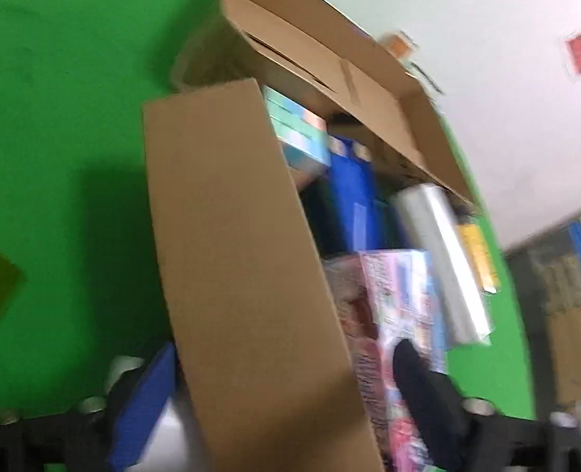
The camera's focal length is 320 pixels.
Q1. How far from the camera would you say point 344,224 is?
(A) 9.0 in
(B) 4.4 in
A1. (A) 9.0 in

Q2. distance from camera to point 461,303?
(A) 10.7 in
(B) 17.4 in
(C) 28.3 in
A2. (A) 10.7 in

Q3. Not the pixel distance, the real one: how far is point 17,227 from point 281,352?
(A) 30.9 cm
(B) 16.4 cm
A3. (B) 16.4 cm

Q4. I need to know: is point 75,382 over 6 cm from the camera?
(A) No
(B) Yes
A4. (B) Yes

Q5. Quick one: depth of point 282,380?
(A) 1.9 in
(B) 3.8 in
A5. (B) 3.8 in

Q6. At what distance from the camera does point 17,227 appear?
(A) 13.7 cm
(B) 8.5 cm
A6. (A) 13.7 cm

